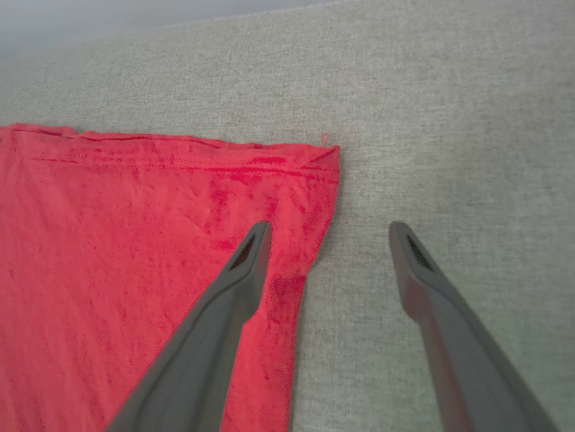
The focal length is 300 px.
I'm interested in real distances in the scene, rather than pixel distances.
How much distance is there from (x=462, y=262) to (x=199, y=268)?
5.34 inches

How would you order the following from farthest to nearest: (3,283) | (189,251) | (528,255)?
(3,283), (189,251), (528,255)

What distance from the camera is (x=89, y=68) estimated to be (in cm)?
23.1

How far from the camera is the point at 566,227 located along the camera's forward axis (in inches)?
4.87

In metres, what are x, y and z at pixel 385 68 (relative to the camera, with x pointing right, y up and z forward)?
(0.056, 0.085, 0.162)

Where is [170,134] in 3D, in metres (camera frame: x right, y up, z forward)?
(-0.073, 0.051, 0.194)

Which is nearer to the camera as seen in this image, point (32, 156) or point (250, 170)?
point (250, 170)

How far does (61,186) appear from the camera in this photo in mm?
207

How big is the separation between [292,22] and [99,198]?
6.47 inches

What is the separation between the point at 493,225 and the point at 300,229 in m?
0.10

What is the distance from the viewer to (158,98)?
20.4 centimetres

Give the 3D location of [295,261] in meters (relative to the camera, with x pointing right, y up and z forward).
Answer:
(0.004, -0.022, 0.149)

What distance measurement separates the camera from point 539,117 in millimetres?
134

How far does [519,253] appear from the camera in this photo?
128 mm

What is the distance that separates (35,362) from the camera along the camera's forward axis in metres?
0.20

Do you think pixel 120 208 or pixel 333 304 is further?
pixel 120 208

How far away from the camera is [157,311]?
0.17 meters

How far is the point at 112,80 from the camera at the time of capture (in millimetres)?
221

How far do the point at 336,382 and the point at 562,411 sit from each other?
105 mm

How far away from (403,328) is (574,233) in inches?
3.71

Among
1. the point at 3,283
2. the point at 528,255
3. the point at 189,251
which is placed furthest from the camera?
the point at 3,283

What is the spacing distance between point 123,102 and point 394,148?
183 mm

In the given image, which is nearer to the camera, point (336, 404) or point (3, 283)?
point (336, 404)
